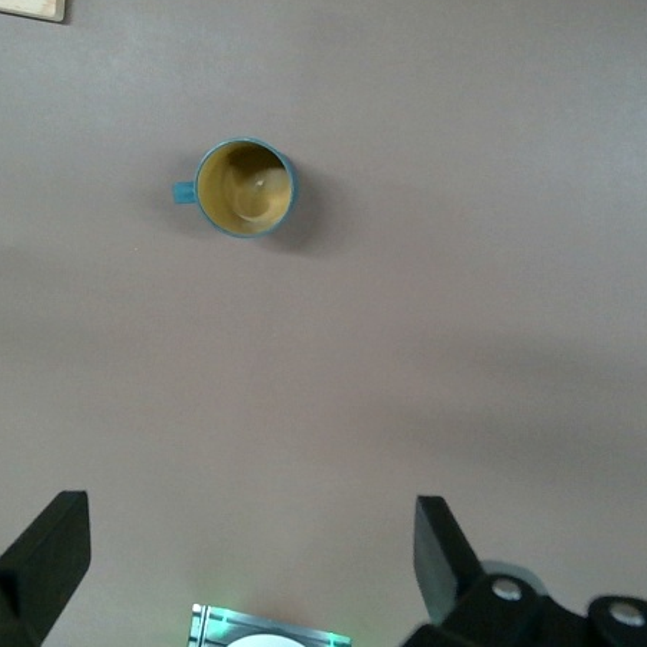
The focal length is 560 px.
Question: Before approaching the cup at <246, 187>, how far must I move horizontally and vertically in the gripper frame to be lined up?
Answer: Left: 3.2 cm, up: 13.0 cm.

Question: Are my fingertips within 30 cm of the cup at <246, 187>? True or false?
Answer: False.

